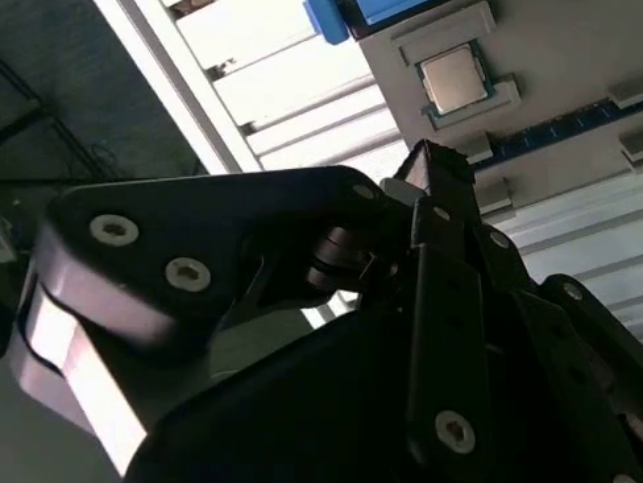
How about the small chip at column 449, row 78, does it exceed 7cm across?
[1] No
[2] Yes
1
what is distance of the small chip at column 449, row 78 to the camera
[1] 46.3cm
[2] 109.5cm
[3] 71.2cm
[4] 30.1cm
4
